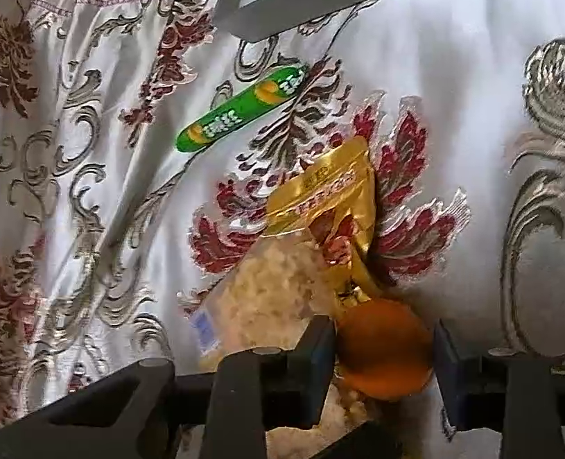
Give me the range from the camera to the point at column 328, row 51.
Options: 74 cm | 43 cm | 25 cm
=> 25 cm
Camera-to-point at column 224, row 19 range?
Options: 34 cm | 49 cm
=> 34 cm
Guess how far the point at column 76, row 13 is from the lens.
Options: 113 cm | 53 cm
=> 53 cm
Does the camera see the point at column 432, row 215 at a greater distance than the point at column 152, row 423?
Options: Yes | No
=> Yes
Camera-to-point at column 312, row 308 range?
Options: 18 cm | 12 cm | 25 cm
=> 18 cm
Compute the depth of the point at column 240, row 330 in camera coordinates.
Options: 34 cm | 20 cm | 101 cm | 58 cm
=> 20 cm
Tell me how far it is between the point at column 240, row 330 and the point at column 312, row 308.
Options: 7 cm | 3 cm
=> 3 cm
